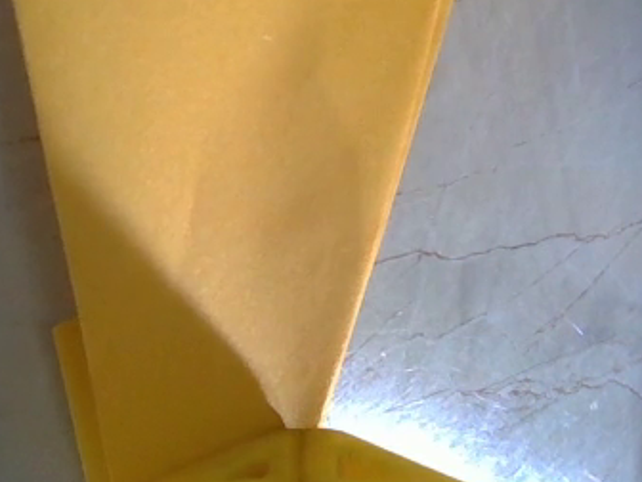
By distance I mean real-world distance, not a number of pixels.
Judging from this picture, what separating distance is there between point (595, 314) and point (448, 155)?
69 mm

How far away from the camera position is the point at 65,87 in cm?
5.7

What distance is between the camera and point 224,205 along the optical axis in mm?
71

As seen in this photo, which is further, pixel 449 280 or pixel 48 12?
pixel 449 280

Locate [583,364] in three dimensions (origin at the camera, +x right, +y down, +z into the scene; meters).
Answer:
(0.053, 0.025, 0.154)

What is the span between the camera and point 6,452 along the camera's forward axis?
68 mm

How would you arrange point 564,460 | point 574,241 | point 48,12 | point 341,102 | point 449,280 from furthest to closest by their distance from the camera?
point 564,460 → point 574,241 → point 449,280 → point 341,102 → point 48,12

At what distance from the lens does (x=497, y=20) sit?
0.096 m

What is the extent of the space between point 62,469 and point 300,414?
2.9 centimetres

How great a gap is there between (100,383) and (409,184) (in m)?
0.045

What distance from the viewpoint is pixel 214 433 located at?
0.081m

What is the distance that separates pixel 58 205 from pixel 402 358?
60 millimetres

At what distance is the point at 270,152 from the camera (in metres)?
0.072

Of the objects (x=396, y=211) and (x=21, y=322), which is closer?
(x=21, y=322)

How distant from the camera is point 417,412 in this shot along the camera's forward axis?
0.115 m

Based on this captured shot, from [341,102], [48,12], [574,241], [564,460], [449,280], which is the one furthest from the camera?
[564,460]

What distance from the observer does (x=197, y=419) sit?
78 millimetres

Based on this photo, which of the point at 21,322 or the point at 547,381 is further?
the point at 547,381

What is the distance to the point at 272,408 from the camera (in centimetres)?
8.6

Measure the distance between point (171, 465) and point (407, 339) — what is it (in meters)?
0.041

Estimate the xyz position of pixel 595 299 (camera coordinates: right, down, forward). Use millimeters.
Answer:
(53, 11, 147)

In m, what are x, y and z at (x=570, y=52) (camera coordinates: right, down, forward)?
(0.037, -0.028, 0.110)
